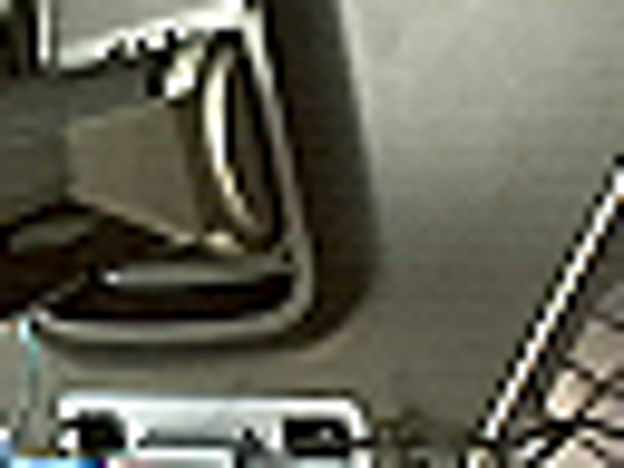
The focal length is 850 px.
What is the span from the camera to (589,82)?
45.9 centimetres

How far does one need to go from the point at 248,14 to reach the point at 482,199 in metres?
0.158

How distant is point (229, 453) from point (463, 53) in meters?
0.268

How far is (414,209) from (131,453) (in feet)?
0.778

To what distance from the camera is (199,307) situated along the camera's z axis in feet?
1.741

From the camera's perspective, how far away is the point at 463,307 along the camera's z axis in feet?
1.663

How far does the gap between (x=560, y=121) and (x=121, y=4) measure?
0.899 ft

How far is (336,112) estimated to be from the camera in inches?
19.71

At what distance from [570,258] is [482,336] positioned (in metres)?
0.063

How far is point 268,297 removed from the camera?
51.9 cm

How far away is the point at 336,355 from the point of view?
54.0 centimetres

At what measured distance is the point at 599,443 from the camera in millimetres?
841

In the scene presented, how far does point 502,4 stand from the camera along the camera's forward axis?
0.461 m

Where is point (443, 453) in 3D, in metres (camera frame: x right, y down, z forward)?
(0.069, 0.122, 0.520)

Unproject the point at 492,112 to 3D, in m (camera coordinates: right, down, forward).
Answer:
(0.090, -0.064, 0.476)

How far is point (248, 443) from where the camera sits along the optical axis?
0.541 meters

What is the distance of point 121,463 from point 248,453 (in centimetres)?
8.5

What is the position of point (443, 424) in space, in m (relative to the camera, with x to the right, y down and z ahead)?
(0.071, 0.108, 0.530)
